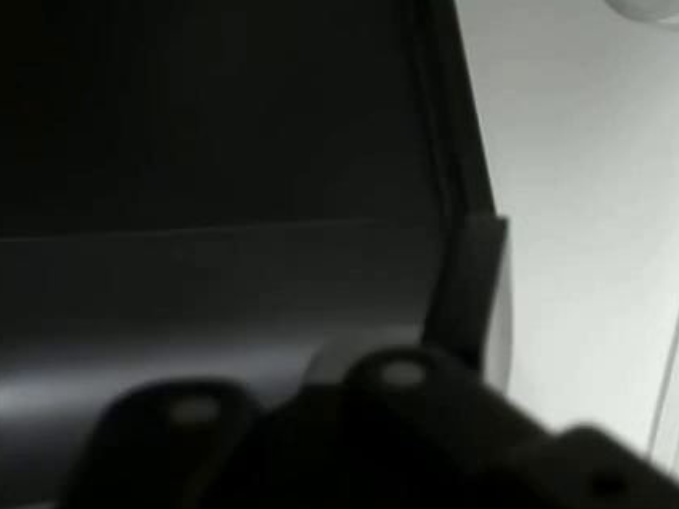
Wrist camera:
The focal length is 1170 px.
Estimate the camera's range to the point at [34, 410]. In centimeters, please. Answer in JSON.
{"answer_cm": 43.0}
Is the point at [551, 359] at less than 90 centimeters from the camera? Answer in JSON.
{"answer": true}
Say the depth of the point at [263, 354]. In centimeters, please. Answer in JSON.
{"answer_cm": 44.9}
